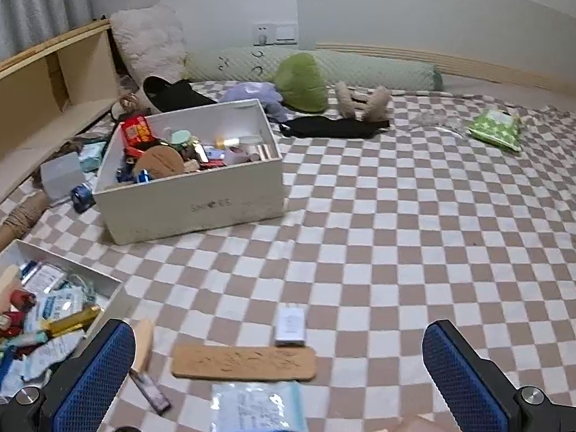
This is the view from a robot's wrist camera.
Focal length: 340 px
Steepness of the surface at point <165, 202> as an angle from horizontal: 88°
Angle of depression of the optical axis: 39°
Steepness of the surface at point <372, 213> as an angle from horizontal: 0°
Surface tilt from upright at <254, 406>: 87°
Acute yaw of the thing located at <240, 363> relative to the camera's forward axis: 86°
